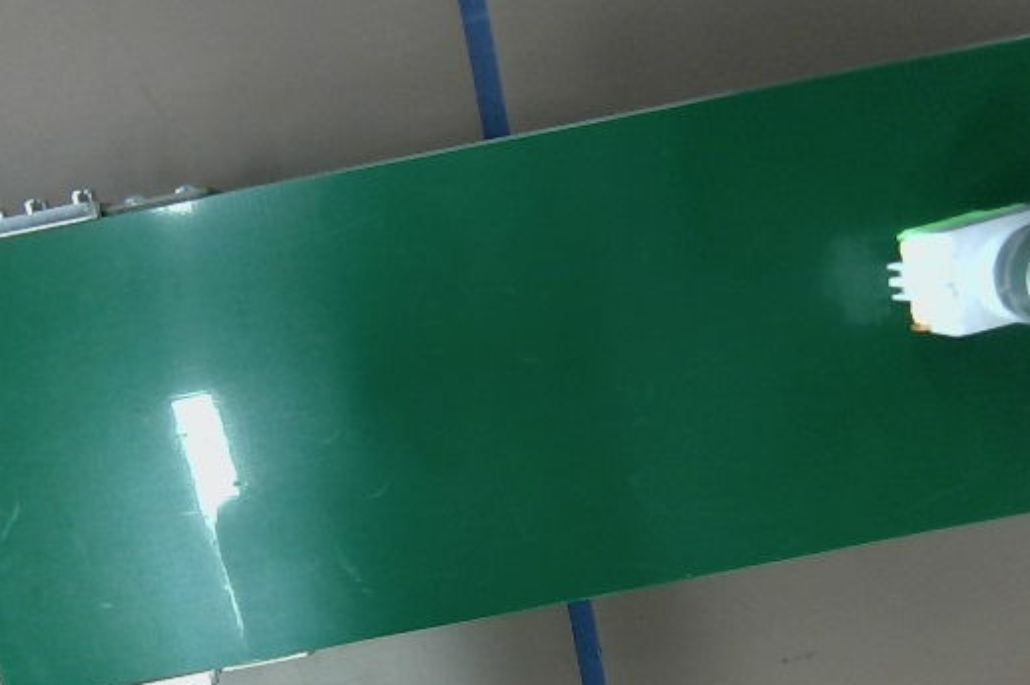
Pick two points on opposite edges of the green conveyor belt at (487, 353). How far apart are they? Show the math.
Real span: about 14.9 cm
Edges: (447, 151), (538, 605)
Apparent span = sqrt((538 - 447)^2 + (605 - 151)^2) = 463 px
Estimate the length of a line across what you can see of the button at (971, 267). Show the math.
Real span: about 3.4 cm
Edges: (964, 216), (980, 331)
Apparent span = sqrt((980 - 964)^2 + (331 - 216)^2) = 116 px
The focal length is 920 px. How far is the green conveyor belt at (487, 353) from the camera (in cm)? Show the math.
Distance = focal length * real span / apparent span = 920 * 14.9 / 463 = 29.6 cm
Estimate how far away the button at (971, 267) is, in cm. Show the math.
Distance = focal length * real span / apparent span = 920 * 3.4 / 116 = 27.0 cm
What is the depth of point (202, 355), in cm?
29.3
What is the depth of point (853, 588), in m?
0.385
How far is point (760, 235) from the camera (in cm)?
29.0
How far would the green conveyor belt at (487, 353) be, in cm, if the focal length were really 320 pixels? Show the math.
Distance = focal length * real span / apparent span = 320 * 14.9 / 463 = 10.3 cm
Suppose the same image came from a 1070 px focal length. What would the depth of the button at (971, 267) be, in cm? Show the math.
Distance = focal length * real span / apparent span = 1070 * 3.4 / 116 = 31.4 cm
